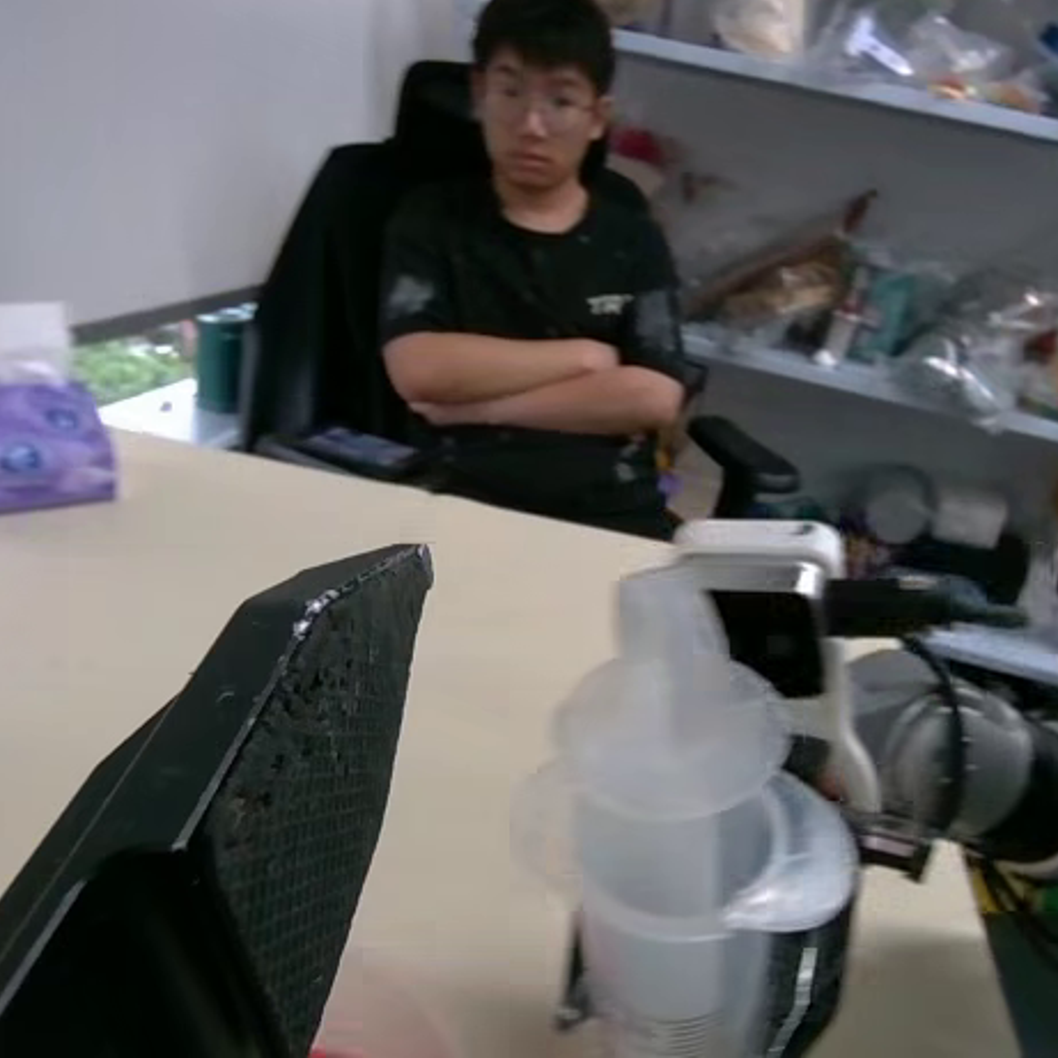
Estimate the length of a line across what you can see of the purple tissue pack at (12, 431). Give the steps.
Physical span ≈ 8.3 cm
Edges: (8, 387), (21, 510)
Span in the image = √((21 - 8)² + (510 - 387)²) = 124 px
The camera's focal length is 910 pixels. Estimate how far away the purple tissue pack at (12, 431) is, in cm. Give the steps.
Depth = focal length × physical span / span in the image = 910 × 8.3 / 124 = 60.9 cm
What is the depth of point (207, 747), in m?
0.061
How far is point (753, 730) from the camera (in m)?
0.192
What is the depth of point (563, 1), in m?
1.055
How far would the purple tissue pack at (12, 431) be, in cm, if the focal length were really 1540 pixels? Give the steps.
Depth = focal length × physical span / span in the image = 1540 × 8.3 / 124 = 103.1 cm
